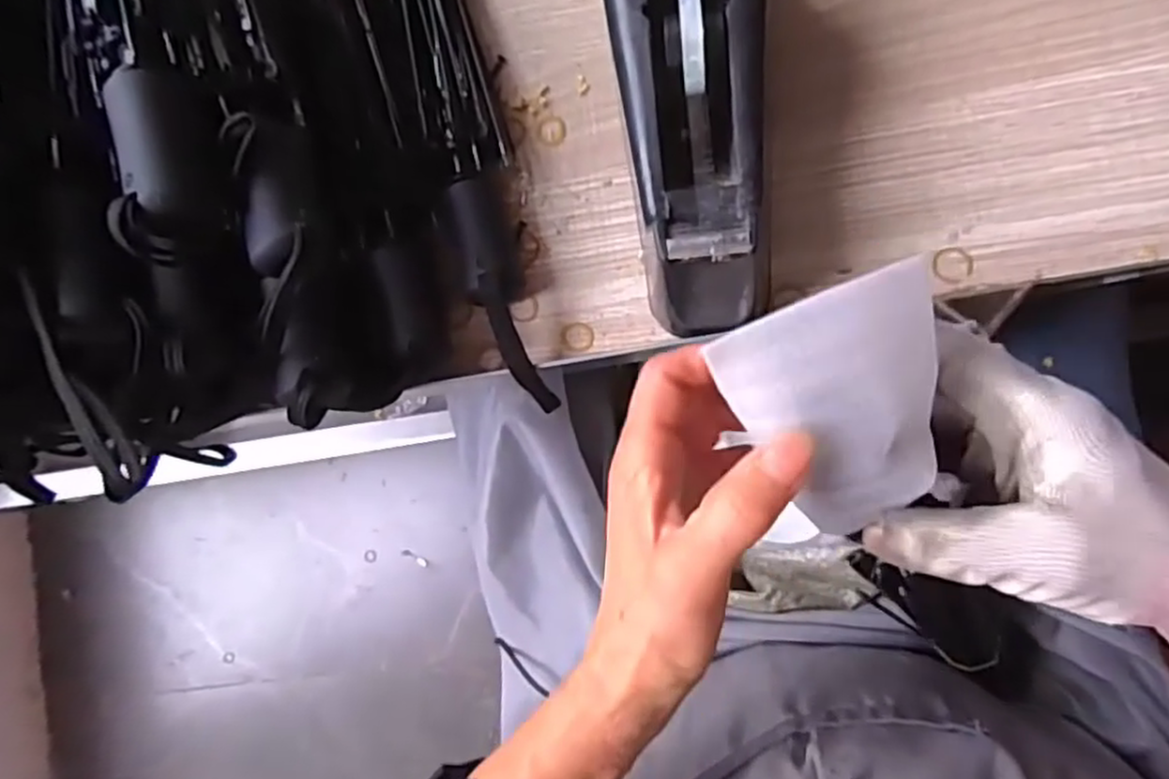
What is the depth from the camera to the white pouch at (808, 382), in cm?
23.5
